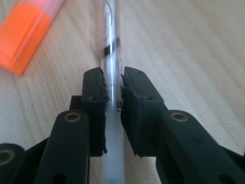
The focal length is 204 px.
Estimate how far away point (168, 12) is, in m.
0.130
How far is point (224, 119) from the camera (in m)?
0.107
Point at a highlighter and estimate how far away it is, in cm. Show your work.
Pixel: (33, 20)
Opposite edges: (20, 0), (53, 19)
Apparent span = sqrt((53 - 20)**2 + (19 - 0)**2) = 38 px
True span ~ 2.1 cm
Distance from the camera = focal length * true span / apparent span = 204 * 2.1 / 38 = 11.3 cm
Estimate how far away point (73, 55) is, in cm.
12.4
